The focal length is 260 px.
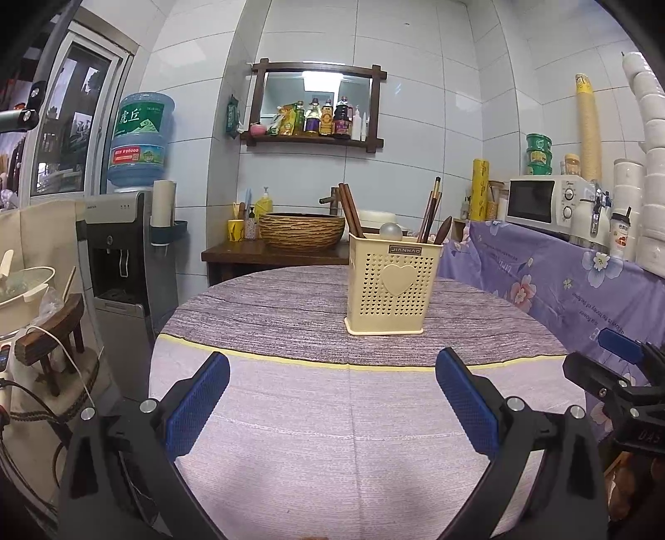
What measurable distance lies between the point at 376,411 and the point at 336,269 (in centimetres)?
56.4

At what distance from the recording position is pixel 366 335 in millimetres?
403

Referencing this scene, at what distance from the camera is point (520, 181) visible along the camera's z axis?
0.914 metres

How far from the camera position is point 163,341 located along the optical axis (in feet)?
1.035

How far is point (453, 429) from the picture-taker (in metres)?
0.209

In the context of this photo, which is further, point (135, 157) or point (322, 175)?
point (322, 175)

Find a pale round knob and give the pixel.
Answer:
(391, 231)

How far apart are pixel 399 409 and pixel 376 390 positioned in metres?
0.039

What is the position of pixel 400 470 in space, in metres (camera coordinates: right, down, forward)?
(0.058, 0.164, 0.167)

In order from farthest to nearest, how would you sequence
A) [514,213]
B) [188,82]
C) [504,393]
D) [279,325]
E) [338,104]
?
[338,104] > [514,213] > [188,82] > [279,325] > [504,393]

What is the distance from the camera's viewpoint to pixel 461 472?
6.10 inches

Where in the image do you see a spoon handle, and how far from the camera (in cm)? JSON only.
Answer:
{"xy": [444, 230], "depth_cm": 36.8}

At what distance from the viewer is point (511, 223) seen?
3.352 ft

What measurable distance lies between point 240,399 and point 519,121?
64.63 inches

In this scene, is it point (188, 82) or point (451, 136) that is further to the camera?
point (451, 136)

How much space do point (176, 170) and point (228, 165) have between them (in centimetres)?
29.7

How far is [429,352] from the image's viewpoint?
1.178 feet

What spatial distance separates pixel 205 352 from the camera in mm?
313

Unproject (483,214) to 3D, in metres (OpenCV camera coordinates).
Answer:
(0.829, -0.356, 1.202)
